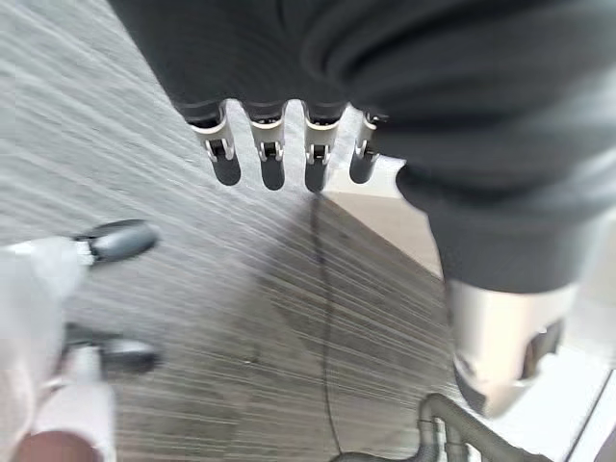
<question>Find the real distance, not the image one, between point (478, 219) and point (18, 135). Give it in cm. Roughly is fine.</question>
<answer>69 centimeters</answer>
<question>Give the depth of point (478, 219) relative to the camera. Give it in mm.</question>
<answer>65 millimeters</answer>
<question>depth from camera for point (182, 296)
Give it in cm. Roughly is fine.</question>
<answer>66 centimeters</answer>
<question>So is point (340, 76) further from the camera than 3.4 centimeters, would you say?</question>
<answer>yep</answer>
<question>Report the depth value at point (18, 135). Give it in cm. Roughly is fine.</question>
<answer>48 centimeters</answer>
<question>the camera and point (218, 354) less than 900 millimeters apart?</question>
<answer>yep</answer>
